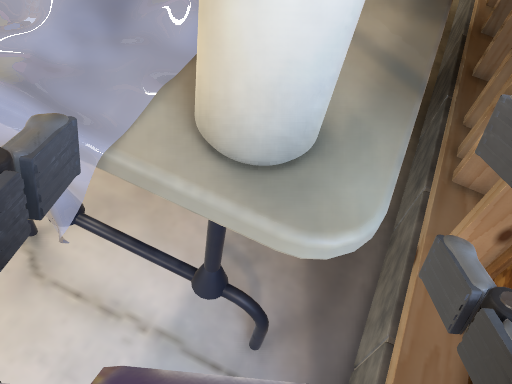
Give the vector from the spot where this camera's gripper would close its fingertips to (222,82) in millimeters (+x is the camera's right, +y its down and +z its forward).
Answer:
(-22, -48, 70)

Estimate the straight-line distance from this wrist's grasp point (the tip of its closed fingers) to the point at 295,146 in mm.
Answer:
105

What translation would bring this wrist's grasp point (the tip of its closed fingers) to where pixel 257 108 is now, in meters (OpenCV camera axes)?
(-0.005, -0.035, 0.073)

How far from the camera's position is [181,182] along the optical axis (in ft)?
0.802

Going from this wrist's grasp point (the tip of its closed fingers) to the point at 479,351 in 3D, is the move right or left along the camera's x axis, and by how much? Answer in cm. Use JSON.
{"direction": "right", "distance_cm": 6.1}

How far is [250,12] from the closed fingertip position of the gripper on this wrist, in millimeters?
77

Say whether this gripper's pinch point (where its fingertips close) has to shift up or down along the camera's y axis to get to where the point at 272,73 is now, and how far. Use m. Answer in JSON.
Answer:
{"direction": "up", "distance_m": 0.048}

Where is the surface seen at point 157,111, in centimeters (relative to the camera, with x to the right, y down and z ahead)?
(-6.3, -5.1, 27.5)

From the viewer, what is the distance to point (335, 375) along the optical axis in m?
0.921

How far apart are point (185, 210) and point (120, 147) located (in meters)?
0.885

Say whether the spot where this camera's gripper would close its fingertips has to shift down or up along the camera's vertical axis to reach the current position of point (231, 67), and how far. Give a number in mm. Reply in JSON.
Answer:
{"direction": "up", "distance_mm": 52}

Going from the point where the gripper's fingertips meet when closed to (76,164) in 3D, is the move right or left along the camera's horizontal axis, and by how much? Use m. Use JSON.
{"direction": "left", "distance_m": 0.065}

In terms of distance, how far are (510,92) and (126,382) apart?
102.7cm

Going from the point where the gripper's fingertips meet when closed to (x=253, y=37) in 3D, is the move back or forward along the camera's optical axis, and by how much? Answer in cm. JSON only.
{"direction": "forward", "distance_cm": 4.3}

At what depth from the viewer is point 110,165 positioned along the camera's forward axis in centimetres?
25.6

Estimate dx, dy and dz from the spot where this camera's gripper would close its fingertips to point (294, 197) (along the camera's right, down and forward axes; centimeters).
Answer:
(1.6, 1.0, 10.1)

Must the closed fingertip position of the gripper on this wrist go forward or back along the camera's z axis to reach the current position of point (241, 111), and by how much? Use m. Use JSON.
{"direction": "forward", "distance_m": 0.077}

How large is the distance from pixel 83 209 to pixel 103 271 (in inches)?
7.92

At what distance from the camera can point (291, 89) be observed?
211 millimetres

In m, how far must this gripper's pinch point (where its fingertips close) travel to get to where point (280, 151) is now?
0.101
